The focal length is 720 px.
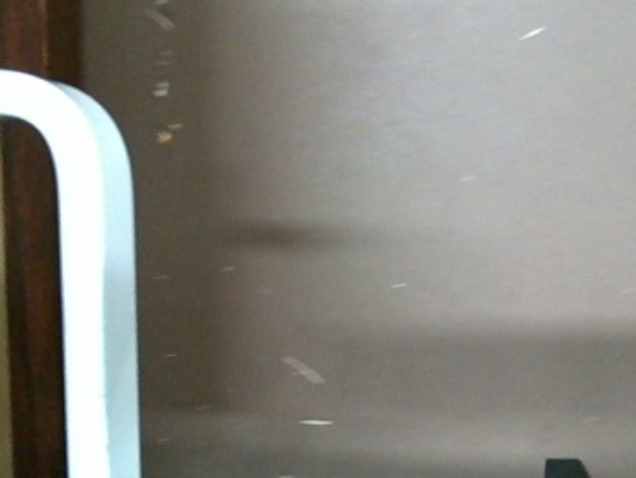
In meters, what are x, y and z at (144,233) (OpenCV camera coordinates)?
(-0.068, -0.002, 0.287)

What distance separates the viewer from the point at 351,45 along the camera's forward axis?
0.262 metres

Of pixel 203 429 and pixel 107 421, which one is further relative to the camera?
pixel 203 429

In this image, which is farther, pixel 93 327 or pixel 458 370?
pixel 458 370

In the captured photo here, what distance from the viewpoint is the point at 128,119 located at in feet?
0.932

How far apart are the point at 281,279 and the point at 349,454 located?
0.073 m

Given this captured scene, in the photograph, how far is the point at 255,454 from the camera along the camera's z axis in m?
0.285

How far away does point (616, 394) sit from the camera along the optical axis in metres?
0.251

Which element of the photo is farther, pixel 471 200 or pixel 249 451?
pixel 249 451

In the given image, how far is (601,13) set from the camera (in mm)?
240

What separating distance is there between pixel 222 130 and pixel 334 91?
4.6 cm

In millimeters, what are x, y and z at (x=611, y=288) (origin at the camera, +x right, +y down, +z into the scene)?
(105, 18, 249)

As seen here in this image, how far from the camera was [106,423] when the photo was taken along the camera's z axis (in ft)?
0.395

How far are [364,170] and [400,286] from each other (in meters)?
0.045

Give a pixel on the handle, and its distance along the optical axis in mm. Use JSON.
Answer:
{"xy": [100, 338], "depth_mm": 118}

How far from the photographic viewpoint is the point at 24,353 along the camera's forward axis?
0.167 metres

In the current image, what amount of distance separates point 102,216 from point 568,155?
0.182 metres

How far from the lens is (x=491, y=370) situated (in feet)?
0.856
